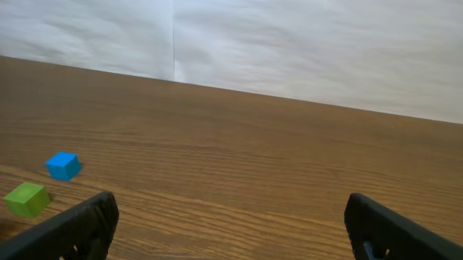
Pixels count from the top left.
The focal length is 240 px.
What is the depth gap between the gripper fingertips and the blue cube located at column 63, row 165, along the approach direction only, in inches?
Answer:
Approximately 6.9 inches
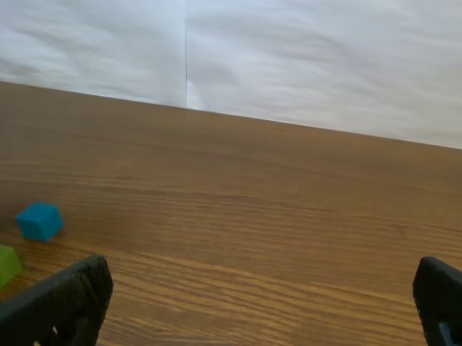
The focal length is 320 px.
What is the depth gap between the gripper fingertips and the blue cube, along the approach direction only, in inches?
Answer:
Approximately 6.9 inches
